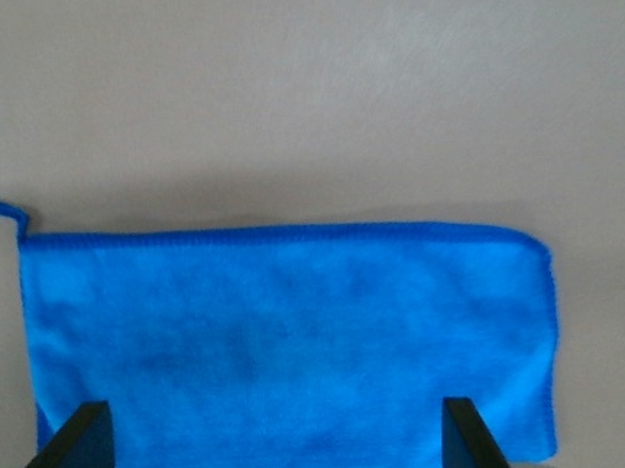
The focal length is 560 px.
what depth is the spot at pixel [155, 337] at approximately 307 mm
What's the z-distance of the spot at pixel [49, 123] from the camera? approximately 294 mm
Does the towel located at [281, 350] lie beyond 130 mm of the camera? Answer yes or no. yes
